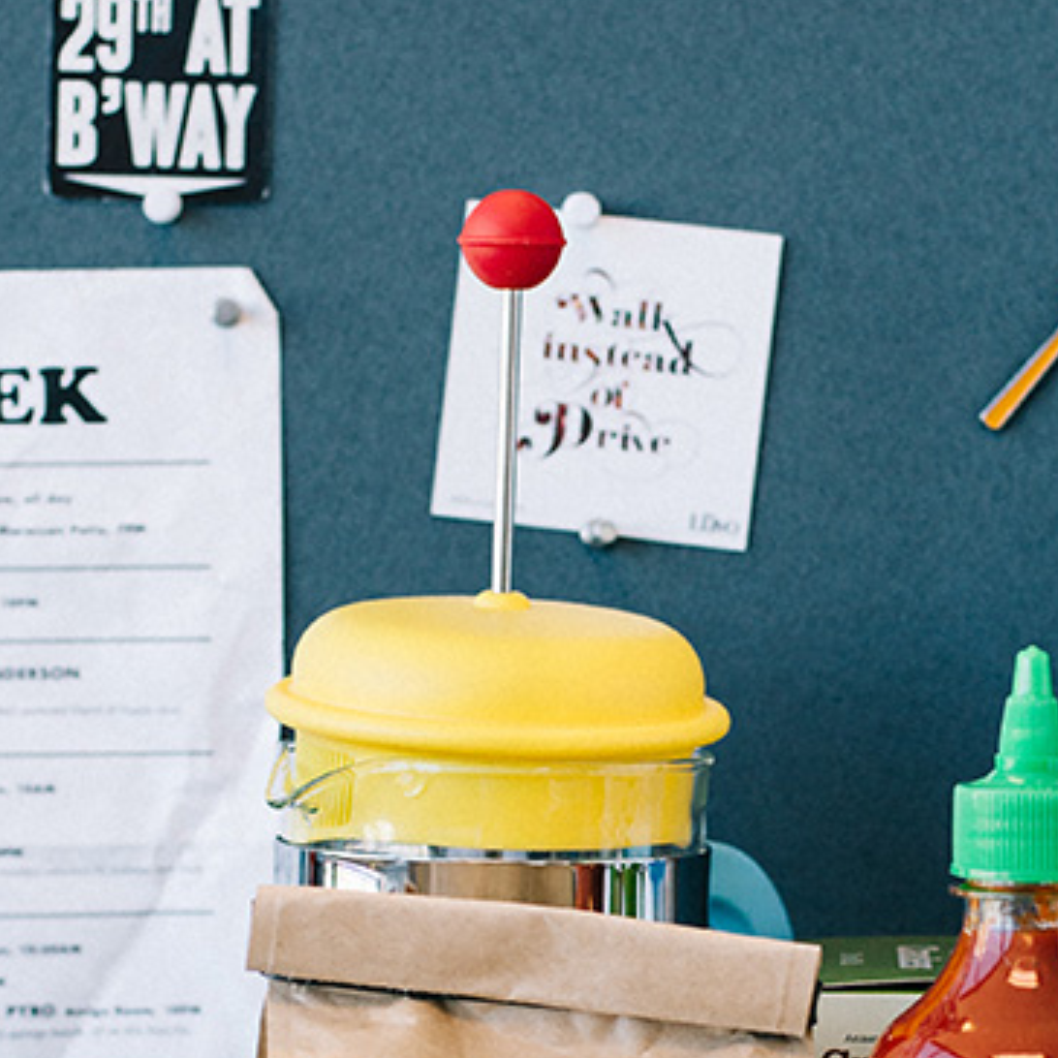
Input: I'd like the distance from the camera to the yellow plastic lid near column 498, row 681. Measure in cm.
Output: 88.8
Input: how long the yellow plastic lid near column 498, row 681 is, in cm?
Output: 10.1
